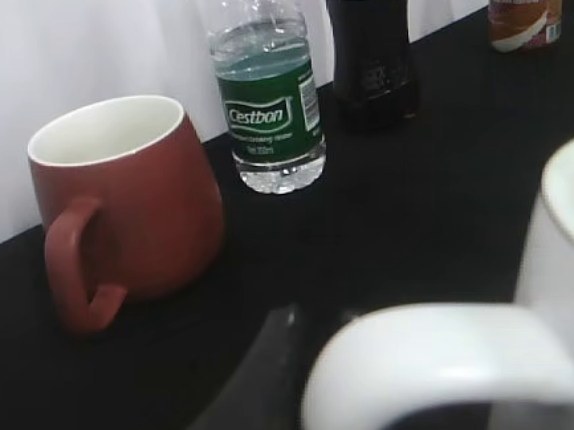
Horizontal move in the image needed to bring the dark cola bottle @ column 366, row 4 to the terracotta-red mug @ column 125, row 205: left.
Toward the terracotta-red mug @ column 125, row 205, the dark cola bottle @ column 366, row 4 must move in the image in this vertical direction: down.
